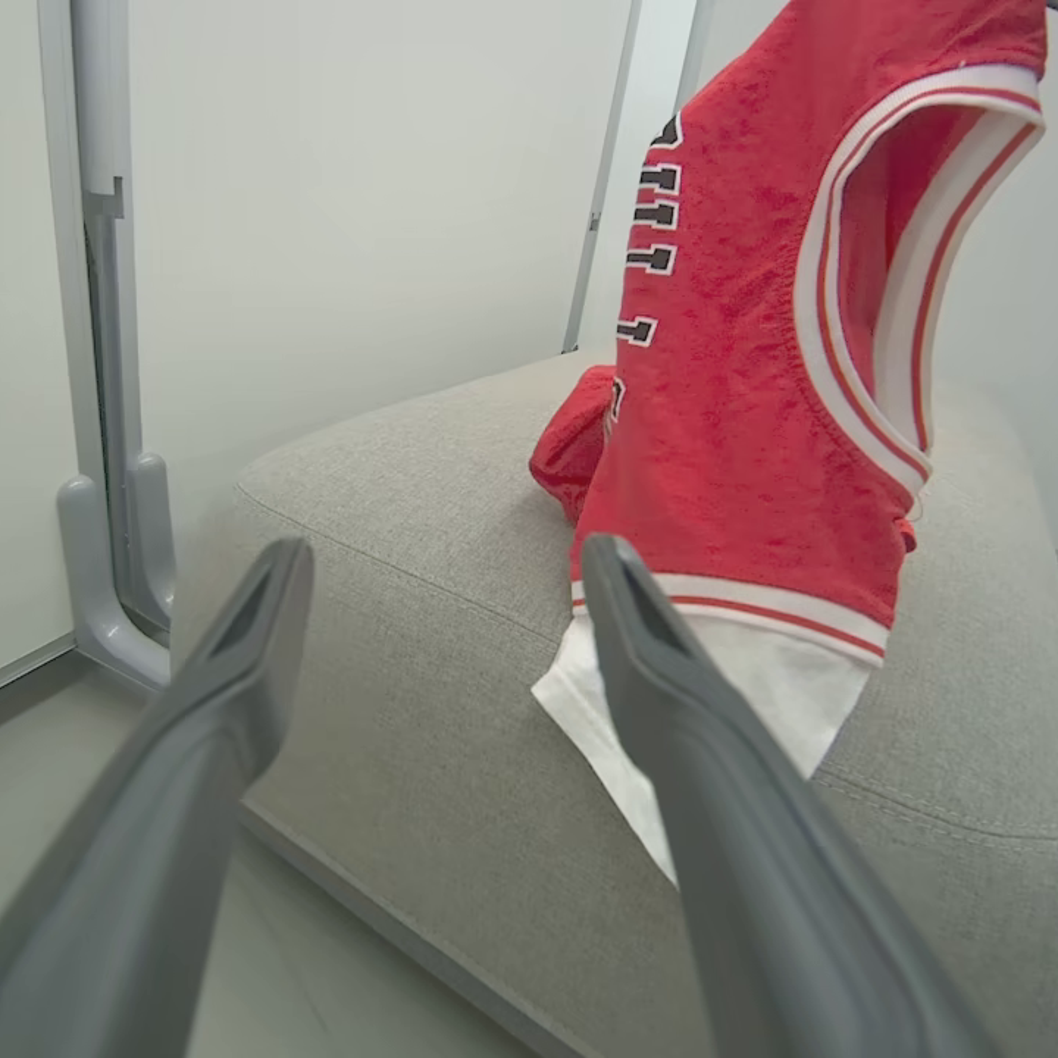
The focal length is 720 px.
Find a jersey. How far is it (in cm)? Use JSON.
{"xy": [747, 369], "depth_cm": 29.8}
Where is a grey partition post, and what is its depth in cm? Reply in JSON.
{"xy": [124, 556], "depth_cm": 74.1}
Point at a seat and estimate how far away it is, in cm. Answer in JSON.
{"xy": [409, 485], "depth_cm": 46.2}
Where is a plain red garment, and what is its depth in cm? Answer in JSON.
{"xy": [569, 447], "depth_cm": 39.5}
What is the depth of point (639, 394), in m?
0.325
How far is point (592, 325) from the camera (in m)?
1.487
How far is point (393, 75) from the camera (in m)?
0.836
